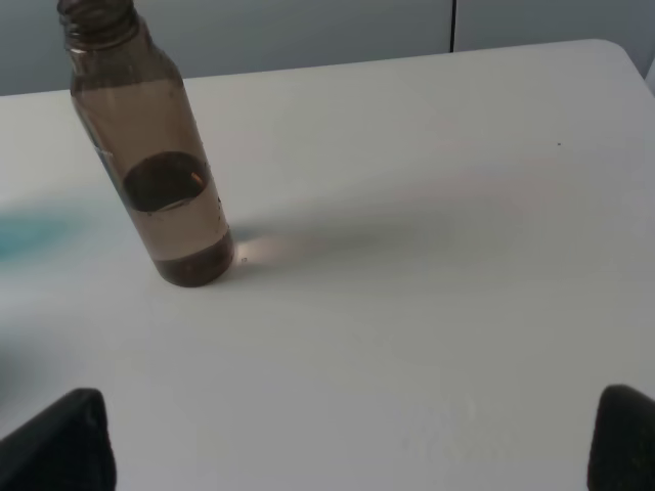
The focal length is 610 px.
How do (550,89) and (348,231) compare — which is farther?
(550,89)

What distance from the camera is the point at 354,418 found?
0.364 m

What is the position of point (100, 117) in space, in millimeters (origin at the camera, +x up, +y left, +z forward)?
(77, 130, 360)

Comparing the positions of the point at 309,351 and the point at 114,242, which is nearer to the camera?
the point at 309,351

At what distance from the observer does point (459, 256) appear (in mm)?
449

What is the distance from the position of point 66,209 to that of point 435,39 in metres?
0.488

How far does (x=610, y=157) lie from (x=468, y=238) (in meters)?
0.154

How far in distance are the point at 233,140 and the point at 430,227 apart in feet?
0.708

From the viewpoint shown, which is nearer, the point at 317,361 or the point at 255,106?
the point at 317,361

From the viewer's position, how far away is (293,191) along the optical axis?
0.518 meters

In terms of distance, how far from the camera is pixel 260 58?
0.800m

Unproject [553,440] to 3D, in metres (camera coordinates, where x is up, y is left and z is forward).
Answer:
(-0.107, -0.128, 0.349)

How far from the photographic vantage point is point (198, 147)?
15.96 inches

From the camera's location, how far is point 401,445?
0.351 meters

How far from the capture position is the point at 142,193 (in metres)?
0.399

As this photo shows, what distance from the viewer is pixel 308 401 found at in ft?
1.232

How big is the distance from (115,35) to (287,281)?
195 mm

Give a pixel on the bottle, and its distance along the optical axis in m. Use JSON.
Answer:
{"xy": [144, 119], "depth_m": 0.370}
